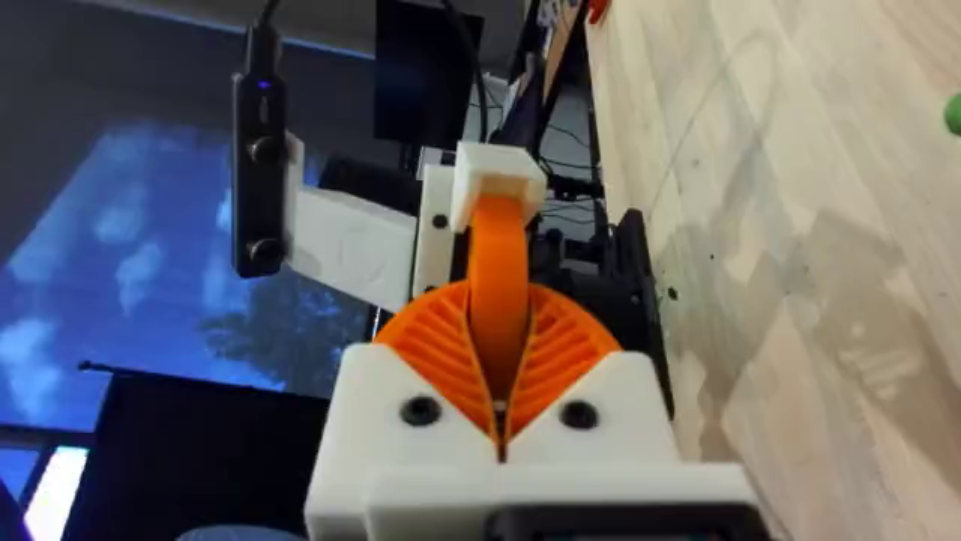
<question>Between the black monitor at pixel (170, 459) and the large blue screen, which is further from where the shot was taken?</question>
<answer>the large blue screen</answer>
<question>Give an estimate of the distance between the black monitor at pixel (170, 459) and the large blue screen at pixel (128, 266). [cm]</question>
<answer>139.3 cm</answer>
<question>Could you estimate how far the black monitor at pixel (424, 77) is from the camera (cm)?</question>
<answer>190.3 cm</answer>
